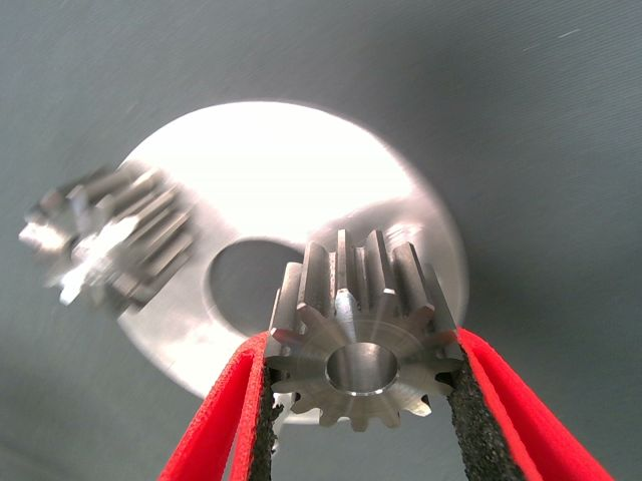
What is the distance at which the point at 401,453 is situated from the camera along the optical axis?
0.609 feet

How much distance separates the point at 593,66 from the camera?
0.330 ft

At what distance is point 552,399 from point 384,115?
13.2 centimetres

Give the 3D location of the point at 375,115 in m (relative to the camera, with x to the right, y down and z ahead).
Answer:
(0.015, -0.039, 0.115)

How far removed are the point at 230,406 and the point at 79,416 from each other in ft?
0.630

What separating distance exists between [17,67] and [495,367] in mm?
167

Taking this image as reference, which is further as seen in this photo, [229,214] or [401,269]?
[229,214]

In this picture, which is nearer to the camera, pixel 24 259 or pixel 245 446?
pixel 245 446

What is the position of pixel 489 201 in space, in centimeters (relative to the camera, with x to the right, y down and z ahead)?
(5.2, -1.4, 12.1)

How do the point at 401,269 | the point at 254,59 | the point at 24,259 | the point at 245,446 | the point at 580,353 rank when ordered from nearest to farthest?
the point at 245,446
the point at 401,269
the point at 254,59
the point at 580,353
the point at 24,259

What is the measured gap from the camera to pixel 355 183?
120 mm

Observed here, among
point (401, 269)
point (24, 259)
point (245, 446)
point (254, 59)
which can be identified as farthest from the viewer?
point (24, 259)

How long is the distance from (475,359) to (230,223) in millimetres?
89

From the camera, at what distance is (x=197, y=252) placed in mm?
141

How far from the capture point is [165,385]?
0.612 ft

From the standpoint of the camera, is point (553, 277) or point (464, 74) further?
point (553, 277)

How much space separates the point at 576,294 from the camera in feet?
0.433

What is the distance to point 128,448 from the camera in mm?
219

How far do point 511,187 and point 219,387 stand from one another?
0.100 meters

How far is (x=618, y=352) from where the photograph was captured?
0.460 feet

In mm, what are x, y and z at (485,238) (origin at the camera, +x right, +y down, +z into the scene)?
(53, -3, 127)

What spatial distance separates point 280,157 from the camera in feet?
0.394

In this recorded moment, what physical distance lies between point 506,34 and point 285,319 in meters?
0.093
